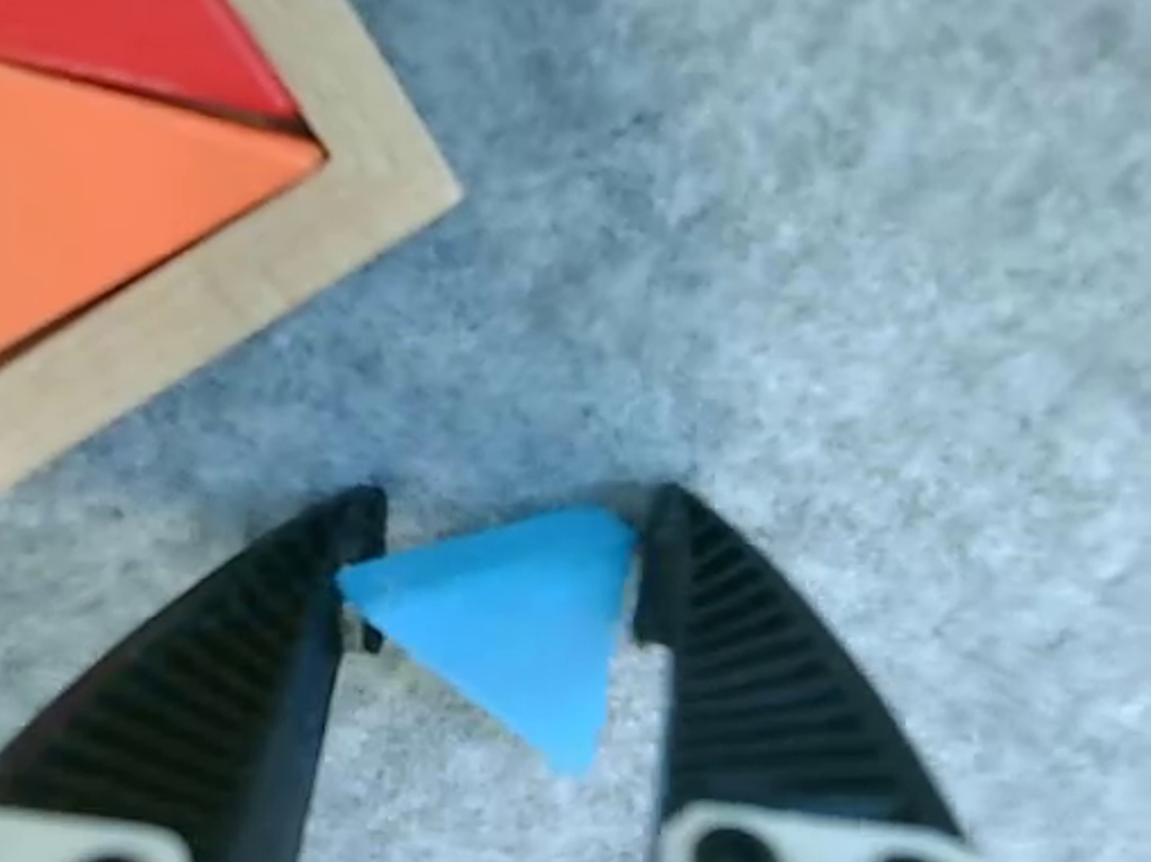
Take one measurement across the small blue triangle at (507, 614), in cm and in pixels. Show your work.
Real size ≈ 2.7 cm
Opposite edges: (452, 684), (596, 503)
Size in the image = √((596 - 452)² + (684 - 503)²) = 231 px
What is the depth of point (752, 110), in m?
0.11
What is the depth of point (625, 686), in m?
0.13
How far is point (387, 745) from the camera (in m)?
0.13
